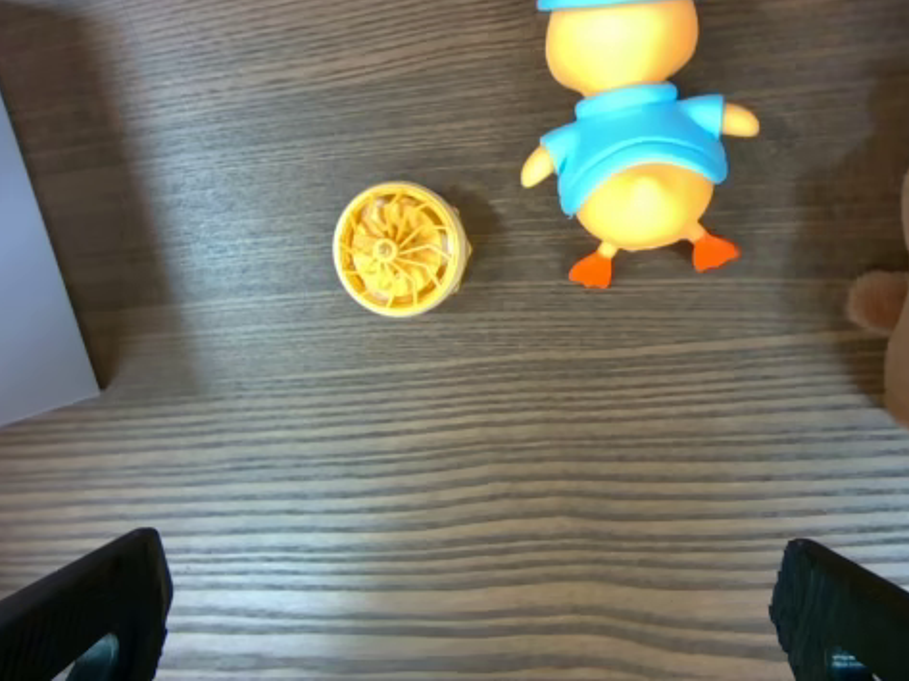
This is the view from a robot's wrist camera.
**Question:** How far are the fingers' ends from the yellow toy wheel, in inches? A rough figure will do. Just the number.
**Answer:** 6

